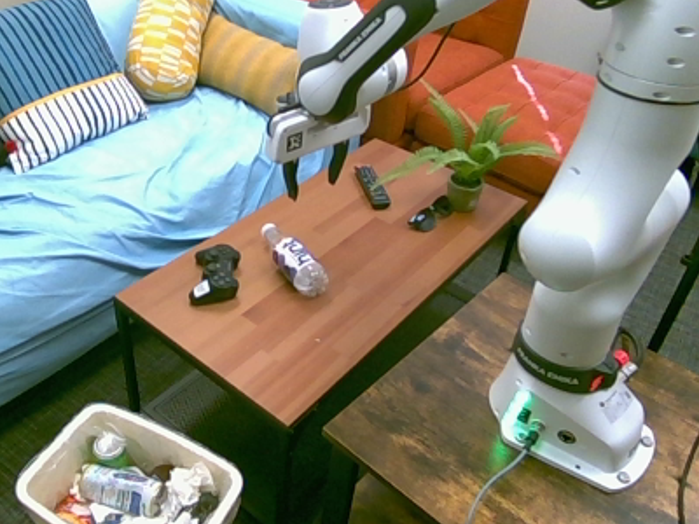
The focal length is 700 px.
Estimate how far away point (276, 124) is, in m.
1.100
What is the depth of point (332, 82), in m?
0.927
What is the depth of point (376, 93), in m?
0.982
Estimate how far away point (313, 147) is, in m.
1.157
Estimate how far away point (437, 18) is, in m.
0.825
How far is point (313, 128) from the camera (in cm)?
113.6
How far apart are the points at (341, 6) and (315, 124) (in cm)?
20.3
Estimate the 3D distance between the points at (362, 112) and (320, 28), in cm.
21.0
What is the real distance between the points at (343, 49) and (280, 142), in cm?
24.1
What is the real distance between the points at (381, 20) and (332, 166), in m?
0.423
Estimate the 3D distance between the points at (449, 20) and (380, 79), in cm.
15.7
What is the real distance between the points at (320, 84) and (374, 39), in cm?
10.4
